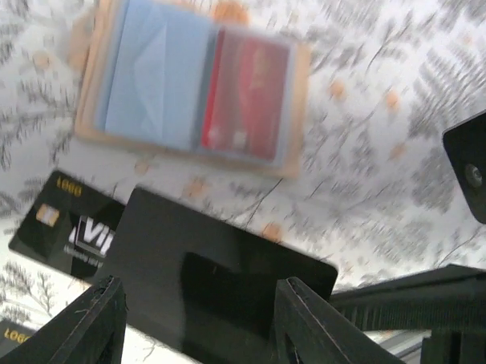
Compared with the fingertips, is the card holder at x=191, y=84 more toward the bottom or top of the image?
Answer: top
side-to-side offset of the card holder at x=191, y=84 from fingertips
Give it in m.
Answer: left: 0.007
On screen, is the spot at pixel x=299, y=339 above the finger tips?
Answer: no
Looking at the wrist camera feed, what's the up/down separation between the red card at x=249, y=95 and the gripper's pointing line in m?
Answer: up: 0.015
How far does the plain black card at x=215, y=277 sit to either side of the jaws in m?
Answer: right: 0.005
